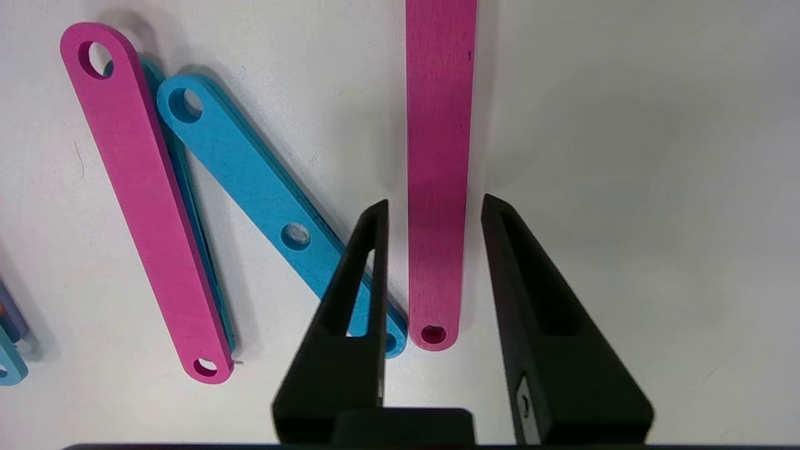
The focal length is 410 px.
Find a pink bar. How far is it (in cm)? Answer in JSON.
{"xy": [440, 19], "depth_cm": 10.3}
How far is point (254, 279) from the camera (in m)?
0.15
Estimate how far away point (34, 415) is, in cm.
19.8
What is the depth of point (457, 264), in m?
0.13
